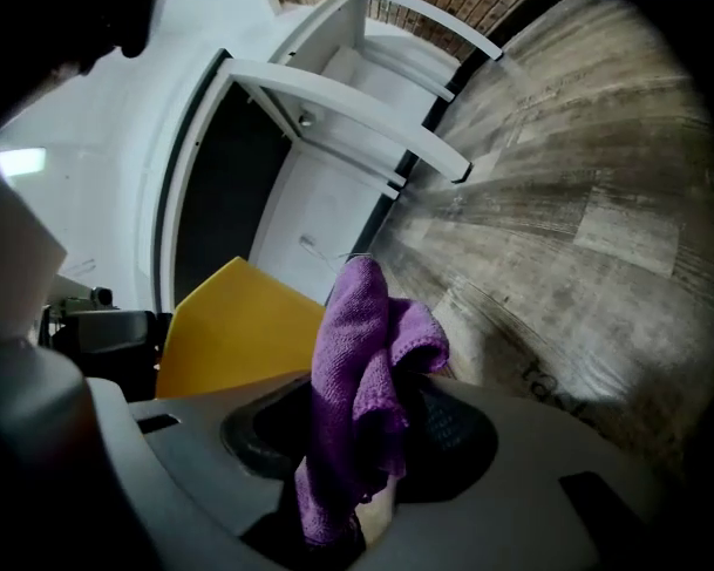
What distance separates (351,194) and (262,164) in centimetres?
53.7

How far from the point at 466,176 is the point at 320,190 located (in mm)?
885

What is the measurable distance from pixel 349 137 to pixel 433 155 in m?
0.835

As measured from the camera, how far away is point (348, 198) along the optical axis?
104.3 centimetres

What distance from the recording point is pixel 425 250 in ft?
1.376

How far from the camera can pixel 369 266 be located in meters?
0.115

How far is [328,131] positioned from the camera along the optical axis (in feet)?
2.826

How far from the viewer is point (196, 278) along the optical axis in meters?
0.641

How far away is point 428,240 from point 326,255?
0.849 metres

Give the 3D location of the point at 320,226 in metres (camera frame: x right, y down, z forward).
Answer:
(-0.235, -0.380, 1.102)

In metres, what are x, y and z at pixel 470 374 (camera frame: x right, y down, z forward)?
(0.132, 0.104, 0.172)

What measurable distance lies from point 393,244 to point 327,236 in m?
0.571

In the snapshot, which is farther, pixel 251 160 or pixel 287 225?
pixel 287 225

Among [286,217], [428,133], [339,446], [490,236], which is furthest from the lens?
[286,217]

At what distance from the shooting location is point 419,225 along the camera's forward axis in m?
0.523

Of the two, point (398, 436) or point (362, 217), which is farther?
point (362, 217)

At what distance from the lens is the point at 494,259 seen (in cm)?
20.7

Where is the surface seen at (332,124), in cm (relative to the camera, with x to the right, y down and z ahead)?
(-15.0, -96.7, 84.4)

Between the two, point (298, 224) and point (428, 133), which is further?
point (298, 224)

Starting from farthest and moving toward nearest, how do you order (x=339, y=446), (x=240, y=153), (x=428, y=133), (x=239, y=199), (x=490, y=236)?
(x=239, y=199) > (x=240, y=153) > (x=428, y=133) > (x=490, y=236) > (x=339, y=446)

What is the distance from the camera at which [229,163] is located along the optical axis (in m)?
0.511

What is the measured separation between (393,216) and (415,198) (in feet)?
0.812

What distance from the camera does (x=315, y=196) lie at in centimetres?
102.7
